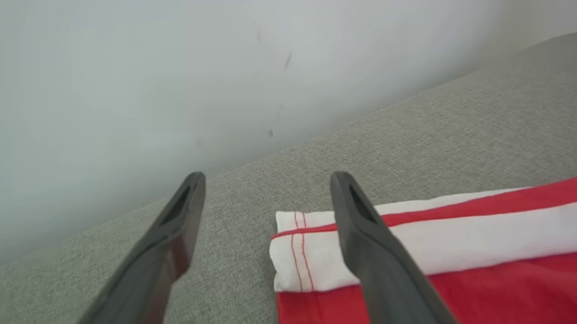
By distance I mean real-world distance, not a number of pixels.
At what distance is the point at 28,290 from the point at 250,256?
12.9cm

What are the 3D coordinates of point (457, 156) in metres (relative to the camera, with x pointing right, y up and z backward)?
(0.115, 0.004, -0.223)

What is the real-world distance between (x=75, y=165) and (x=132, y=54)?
114 millimetres

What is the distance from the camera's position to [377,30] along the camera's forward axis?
0.403m

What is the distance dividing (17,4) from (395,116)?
0.292 m

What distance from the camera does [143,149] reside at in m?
0.304

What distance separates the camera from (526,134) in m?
0.243

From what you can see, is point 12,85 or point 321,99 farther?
point 321,99

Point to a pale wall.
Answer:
[108,55]

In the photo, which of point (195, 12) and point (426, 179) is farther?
point (195, 12)

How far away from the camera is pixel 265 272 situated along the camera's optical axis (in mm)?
151

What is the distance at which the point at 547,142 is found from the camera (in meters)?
0.235

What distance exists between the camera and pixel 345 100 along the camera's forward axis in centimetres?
43.6

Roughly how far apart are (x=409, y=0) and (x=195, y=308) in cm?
42.4

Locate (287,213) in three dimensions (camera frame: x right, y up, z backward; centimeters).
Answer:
(-0.1, -3.0, -18.3)

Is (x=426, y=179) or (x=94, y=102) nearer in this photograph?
(x=426, y=179)

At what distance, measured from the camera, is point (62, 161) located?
0.264 m

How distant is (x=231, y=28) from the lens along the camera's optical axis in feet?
0.972
